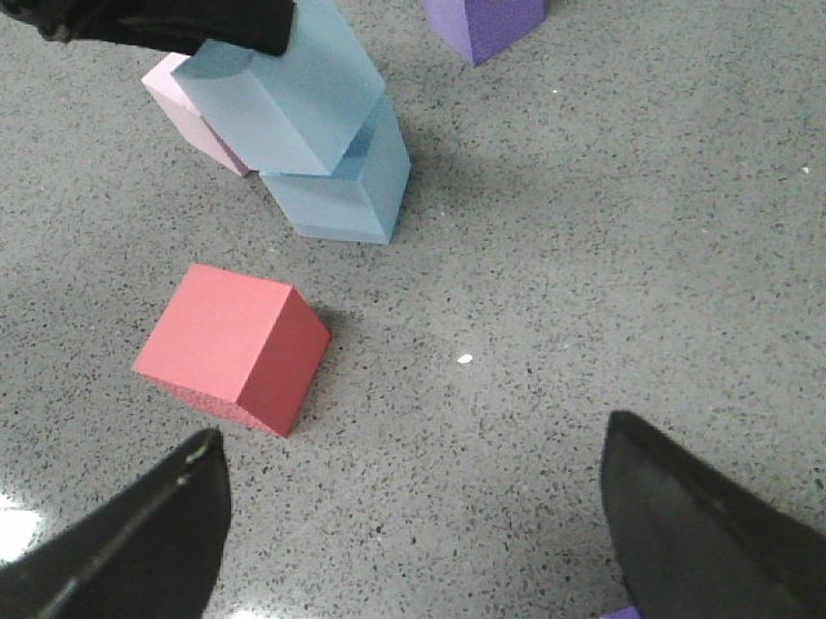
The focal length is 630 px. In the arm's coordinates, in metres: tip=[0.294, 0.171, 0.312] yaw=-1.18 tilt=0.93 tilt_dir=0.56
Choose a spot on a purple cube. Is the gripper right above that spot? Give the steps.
Purple cube: pixel (478, 26)
Going straight down, the gripper lands at: (525, 596)
Offset right in the picture ≈ 0.010 m (measured in the arm's xy plane; from this camera angle, the point appears left of the landing spot)
Offset up in the picture ≈ 0.328 m
Picture right, in the arm's axes = (cos(yaw), sin(yaw)) = (cos(-1.18), sin(-1.18)) = (0.381, -0.925)
Picture up, in the arm's axes = (-sin(yaw), cos(yaw)) = (0.925, 0.381)
Move = offset right * picture right + offset up * picture up = 0.010 * (0.381, -0.925) + 0.328 * (0.925, 0.381) = (0.307, 0.116) m
Goal = tip + move = (0.294, 0.171) + (0.307, 0.116) = (0.601, 0.287) m
Length of the move = sqrt(0.307^2 + 0.116^2) = 0.328 m
Lined up (within 0.02 m)? 0.328 >= 0.02, so no
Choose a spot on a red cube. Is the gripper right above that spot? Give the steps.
Red cube: pixel (236, 344)
Going straight down, the gripper lands at: (525, 596)
Offset right in the picture ≈ -0.116 m
Offset up in the picture ≈ 0.104 m
Picture right, in the arm's axes = (cos(yaw), sin(yaw)) = (cos(-1.18), sin(-1.18)) = (0.381, -0.925)
Picture up, in the arm's axes = (-sin(yaw), cos(yaw)) = (0.925, 0.381)
Move = offset right * picture right + offset up * picture up = -0.116 * (0.381, -0.925) + 0.104 * (0.925, 0.381) = (0.052, 0.147) m
Goal = tip + move = (0.294, 0.171) + (0.052, 0.147) = (0.346, 0.318) m
Length of the move = sqrt(0.052^2 + 0.147^2) = 0.156 m
Lined up (within 0.02 m)? 0.156 >= 0.02, so no
